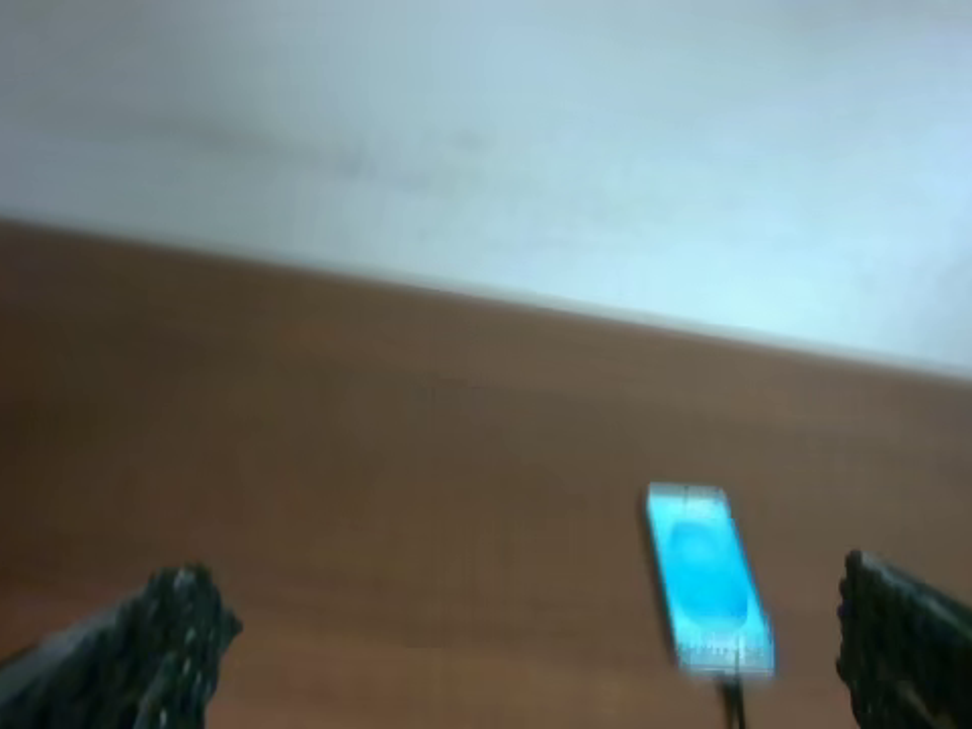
Q: Check: the phone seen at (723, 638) lies to the left of the end effector? Yes or no?
A: No.
Q: how far forward must the claw go to be level with the phone
A: Approximately 23.8 cm.
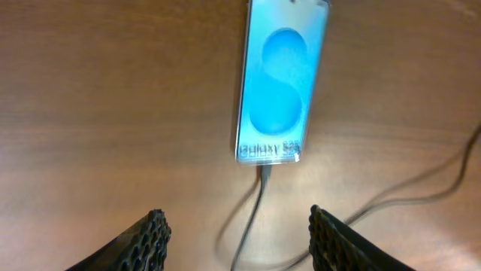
Q: Check: the phone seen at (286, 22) lies to the left of the end effector? Yes or no?
A: No.
Q: how far forward must the claw go to be level with the phone
A: Approximately 14.2 cm.
